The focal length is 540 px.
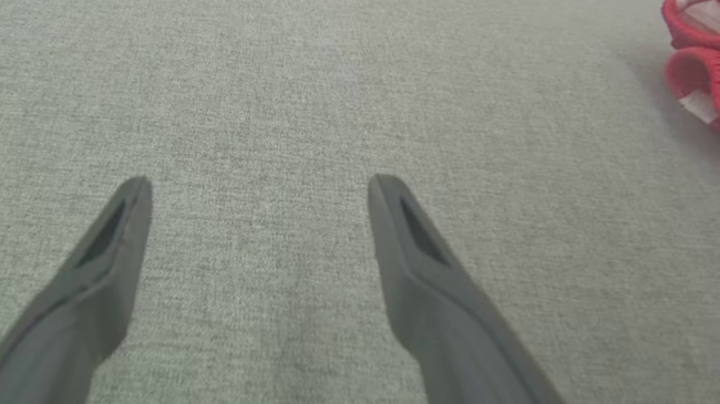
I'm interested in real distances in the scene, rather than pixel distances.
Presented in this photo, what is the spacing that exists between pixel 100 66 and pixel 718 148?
29.3cm

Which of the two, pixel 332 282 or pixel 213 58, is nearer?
pixel 332 282

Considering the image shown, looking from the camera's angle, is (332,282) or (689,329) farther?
(689,329)

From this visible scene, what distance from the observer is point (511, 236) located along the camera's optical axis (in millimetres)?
214

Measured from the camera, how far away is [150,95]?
215 mm

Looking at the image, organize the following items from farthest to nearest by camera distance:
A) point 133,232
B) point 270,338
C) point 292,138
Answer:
point 292,138
point 270,338
point 133,232

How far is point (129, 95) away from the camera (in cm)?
21.2

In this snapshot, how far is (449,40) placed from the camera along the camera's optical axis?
0.30m

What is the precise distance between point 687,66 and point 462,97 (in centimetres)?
11.5

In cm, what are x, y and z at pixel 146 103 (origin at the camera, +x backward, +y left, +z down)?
(-21.2, 8.9, -4.1)

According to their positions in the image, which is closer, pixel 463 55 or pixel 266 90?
pixel 266 90

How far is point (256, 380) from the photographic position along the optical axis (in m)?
0.15

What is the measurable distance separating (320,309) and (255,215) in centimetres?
4.2

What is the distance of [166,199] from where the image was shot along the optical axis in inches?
7.22

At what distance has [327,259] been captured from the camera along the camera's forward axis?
185 mm

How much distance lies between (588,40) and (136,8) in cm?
26.5

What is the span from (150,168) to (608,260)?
17.5 centimetres

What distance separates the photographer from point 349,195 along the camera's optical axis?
20.6cm

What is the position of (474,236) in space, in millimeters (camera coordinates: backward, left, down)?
(-209, -41, 12)

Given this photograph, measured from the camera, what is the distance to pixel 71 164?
7.17 inches

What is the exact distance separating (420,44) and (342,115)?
8.5 cm

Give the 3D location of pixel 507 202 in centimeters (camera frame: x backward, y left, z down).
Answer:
(-22.5, -5.6, 0.0)

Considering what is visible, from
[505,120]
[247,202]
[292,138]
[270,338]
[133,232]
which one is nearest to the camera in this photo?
[133,232]
